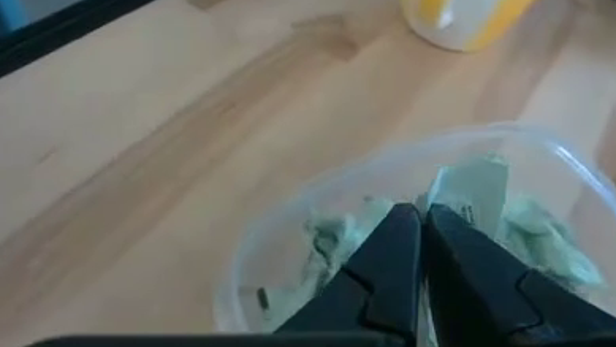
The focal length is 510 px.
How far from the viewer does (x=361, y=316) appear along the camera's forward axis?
0.064 meters

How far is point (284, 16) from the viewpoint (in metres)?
0.282

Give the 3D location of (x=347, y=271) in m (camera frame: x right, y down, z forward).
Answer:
(0.006, 0.014, 0.077)

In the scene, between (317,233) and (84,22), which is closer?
(317,233)

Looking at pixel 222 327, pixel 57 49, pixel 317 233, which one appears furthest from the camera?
pixel 57 49

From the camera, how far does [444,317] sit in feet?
0.285

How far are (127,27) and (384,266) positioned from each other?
0.736 ft

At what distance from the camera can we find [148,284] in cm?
19.0

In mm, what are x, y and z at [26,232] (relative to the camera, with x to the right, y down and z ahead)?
(-97, 20, 195)

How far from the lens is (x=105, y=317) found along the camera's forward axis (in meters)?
0.182

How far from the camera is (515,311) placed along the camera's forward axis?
63 millimetres

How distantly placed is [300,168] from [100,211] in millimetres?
77

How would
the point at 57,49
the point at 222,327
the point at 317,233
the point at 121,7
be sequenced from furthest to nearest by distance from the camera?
the point at 121,7
the point at 57,49
the point at 222,327
the point at 317,233

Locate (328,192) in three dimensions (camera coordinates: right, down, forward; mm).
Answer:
(9, 8, 218)

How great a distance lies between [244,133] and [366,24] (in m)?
0.107

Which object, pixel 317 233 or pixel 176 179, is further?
pixel 176 179

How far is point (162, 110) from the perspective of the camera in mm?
234

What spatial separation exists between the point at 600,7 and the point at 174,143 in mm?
311

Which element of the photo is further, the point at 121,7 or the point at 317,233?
the point at 121,7

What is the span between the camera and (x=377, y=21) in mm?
293

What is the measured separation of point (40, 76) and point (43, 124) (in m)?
0.027

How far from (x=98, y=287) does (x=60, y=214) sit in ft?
0.108

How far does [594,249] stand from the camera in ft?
0.720
